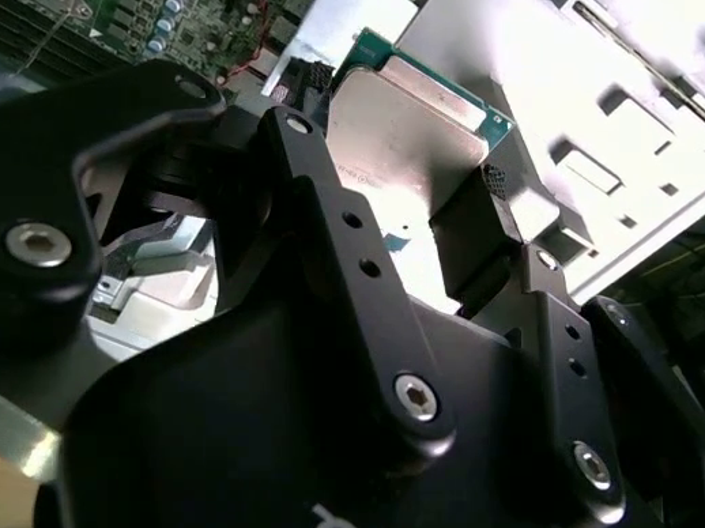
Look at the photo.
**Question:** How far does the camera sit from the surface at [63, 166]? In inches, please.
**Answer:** The surface at [63, 166] sits about 2.9 inches away.

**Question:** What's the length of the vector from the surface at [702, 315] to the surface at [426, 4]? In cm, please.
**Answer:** About 176.5 centimetres apart.

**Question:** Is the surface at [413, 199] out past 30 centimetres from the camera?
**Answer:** No

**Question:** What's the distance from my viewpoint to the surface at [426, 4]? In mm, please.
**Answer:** Approximately 332 millimetres.

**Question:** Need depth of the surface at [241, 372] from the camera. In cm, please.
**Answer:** About 6.9 centimetres from the camera.

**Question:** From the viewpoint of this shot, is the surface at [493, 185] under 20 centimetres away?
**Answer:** Yes

